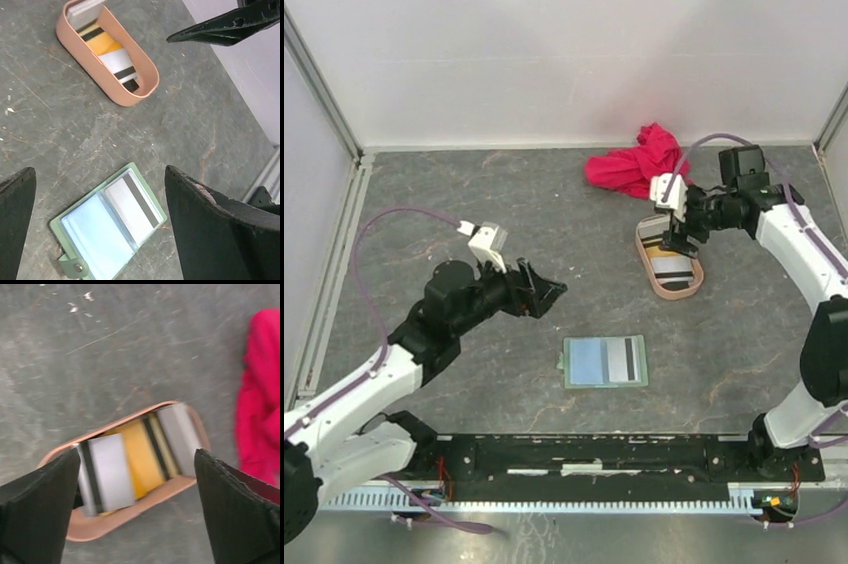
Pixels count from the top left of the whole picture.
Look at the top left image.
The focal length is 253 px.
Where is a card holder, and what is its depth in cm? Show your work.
Position in the image: (107, 222)
Opposite edges: (84, 197), (130, 259)
Size in the image = √((130 - 84)² + (259 - 197)²) = 77 px
Physical size ≈ 10.0 cm
Distance = focal length · physical size / size in the image = 253 · 10.0 / 77 = 32.9 cm
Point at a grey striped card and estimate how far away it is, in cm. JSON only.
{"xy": [134, 201], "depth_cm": 35.6}
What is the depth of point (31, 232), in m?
0.286
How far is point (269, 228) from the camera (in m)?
0.060
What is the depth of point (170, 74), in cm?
53.2
